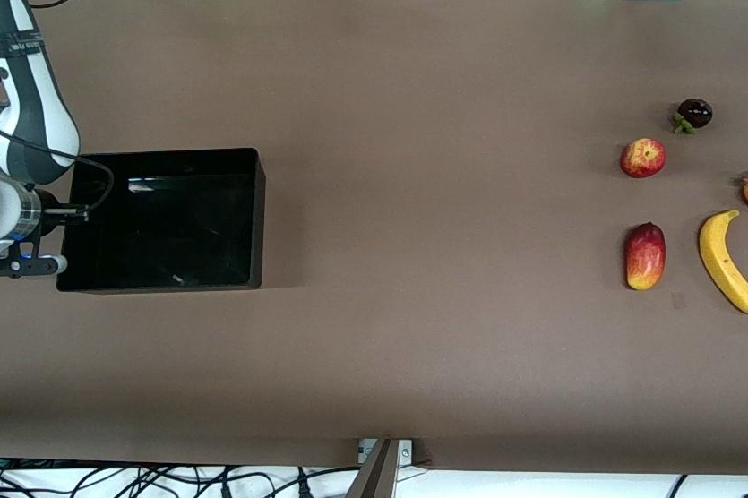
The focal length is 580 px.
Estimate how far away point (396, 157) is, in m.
1.136
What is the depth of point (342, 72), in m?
1.191
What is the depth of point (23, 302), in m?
1.043
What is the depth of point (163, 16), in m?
1.235
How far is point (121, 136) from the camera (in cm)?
114.6
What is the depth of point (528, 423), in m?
0.979
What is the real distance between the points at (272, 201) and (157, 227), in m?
0.217
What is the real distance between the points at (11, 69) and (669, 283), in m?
1.056
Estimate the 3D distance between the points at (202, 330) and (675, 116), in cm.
98.4
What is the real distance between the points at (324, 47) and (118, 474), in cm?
86.2
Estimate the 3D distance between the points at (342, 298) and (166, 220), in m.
0.361
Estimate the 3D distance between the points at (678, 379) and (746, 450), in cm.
14.6
